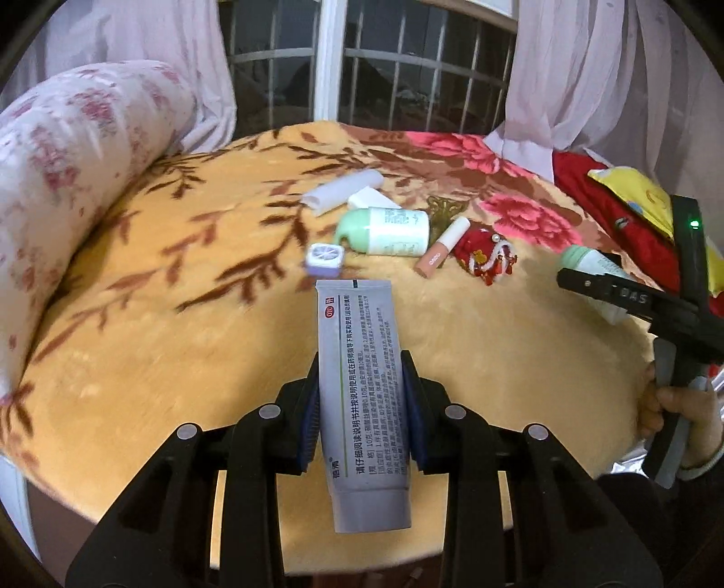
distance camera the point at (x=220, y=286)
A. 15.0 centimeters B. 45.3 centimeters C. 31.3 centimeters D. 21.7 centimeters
D
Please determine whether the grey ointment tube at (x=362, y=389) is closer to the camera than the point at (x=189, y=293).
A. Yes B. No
A
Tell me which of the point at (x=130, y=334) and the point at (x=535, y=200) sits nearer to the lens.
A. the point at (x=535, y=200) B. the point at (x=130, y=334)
B
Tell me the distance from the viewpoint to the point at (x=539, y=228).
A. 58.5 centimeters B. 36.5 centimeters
B
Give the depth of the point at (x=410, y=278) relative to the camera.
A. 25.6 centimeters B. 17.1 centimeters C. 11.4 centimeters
A
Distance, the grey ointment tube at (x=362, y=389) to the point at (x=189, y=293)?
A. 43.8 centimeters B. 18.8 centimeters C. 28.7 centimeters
B
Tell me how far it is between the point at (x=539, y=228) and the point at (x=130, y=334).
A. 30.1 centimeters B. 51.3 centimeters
B
